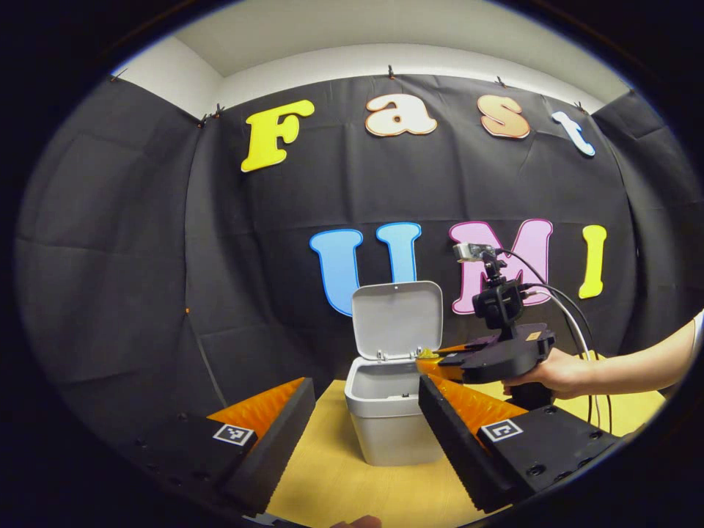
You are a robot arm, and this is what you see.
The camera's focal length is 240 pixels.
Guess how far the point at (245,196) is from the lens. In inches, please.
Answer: The depth is 29 inches.
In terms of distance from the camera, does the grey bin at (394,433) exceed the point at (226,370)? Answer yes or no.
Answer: No
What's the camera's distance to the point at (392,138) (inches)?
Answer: Looks like 26 inches.
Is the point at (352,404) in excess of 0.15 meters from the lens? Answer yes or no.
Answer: Yes
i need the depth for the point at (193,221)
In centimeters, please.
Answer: About 68 centimeters from the camera.
